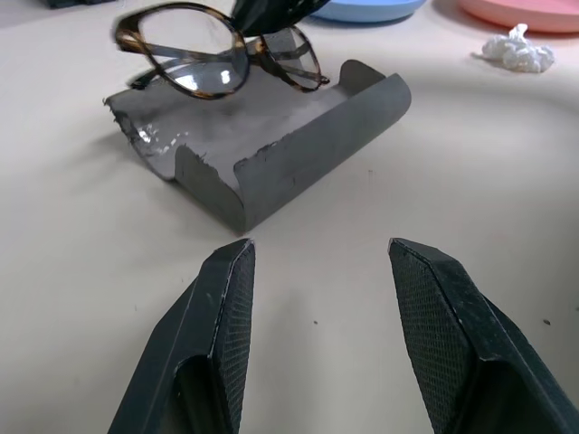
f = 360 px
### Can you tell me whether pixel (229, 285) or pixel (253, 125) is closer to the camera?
Pixel (229, 285) sits closer.

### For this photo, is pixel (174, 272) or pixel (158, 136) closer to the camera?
Pixel (174, 272) is closest.

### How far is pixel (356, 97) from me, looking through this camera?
Roughly 0.205 m from the viewpoint.

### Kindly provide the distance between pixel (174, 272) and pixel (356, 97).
My estimate is 0.139 m.

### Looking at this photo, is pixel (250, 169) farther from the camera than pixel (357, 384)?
yes

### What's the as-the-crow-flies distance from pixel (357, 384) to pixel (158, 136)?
I'd say 0.182 m.

